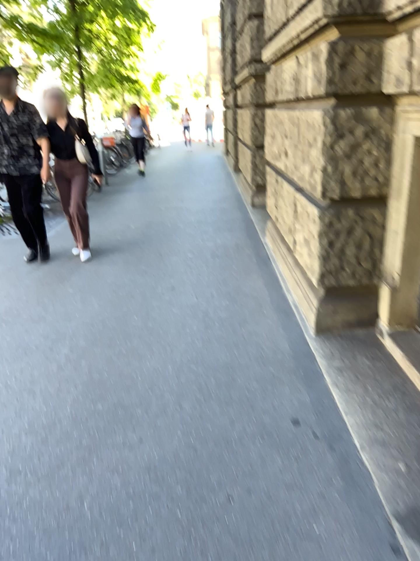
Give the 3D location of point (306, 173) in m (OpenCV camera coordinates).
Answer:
(0.56, -0.62, 2.75)

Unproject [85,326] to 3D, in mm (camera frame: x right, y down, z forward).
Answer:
(-846, 320, 3168)

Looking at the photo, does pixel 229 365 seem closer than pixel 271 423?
No

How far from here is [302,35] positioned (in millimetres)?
2609

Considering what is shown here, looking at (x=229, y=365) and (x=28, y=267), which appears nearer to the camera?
(x=229, y=365)

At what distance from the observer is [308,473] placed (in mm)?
1767

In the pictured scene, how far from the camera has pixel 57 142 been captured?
4523 millimetres

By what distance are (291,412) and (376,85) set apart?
162cm

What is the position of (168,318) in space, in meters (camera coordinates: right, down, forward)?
(-0.29, 0.27, 3.23)

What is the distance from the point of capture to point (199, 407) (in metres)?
2.21

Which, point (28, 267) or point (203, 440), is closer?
point (203, 440)

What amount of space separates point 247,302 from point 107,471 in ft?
5.83

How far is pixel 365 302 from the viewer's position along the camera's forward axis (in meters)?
2.76

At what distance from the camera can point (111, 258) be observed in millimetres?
4609

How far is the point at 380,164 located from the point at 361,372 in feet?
3.51

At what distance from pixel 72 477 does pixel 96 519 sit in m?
0.25

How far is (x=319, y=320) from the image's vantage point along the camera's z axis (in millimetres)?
2760

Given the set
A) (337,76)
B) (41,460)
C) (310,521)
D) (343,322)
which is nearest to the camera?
(310,521)

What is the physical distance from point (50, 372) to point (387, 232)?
1969mm

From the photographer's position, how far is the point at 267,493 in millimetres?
1689

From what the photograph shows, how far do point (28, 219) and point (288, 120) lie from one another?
2683mm

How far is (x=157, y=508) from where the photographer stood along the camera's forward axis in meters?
1.66

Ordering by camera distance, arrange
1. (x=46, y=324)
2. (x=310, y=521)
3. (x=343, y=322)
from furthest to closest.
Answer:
(x=46, y=324) > (x=343, y=322) > (x=310, y=521)
